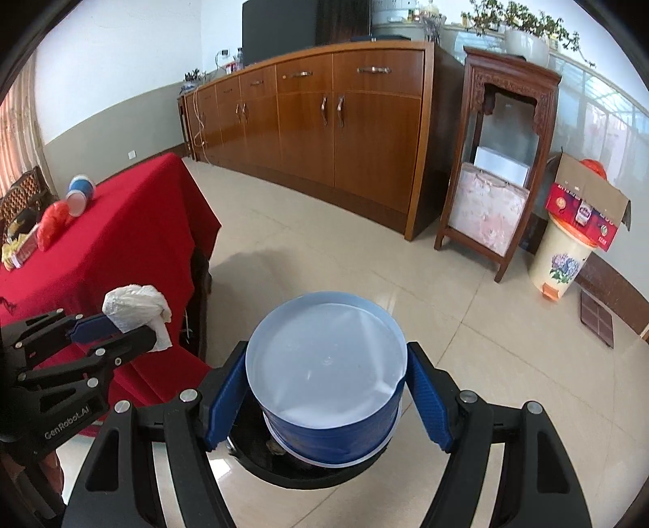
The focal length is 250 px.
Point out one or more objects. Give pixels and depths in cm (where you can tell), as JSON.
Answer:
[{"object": "carved wooden stand", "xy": [495, 163], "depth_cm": 70.8}, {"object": "long wooden sideboard", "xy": [325, 122], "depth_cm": 91.3}, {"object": "blue paper bowl", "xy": [329, 374], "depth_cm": 9.5}, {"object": "small box", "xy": [24, 248]}, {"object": "bin", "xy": [284, 473]}, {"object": "red bag", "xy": [52, 223]}]

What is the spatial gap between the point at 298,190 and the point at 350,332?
1300mm

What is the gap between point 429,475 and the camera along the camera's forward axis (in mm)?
372

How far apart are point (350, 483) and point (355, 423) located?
0.464 metres

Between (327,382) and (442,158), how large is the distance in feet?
3.338

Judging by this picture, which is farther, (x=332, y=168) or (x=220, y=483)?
(x=332, y=168)

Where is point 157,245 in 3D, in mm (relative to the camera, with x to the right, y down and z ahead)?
(-294, -62, 359)

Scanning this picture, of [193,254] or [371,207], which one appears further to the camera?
[371,207]

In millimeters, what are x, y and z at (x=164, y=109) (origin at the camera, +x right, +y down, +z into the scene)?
(-1808, -1901, 1829)

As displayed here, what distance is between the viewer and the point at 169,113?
6.256 ft

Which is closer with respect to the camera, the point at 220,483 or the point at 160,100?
the point at 220,483

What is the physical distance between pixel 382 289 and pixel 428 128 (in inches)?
21.91

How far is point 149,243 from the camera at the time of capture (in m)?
0.324

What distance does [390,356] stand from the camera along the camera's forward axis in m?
0.099

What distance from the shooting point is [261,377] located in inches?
3.71

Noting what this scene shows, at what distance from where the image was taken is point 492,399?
480 millimetres

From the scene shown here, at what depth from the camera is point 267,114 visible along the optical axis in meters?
1.106

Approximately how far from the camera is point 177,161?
514 millimetres
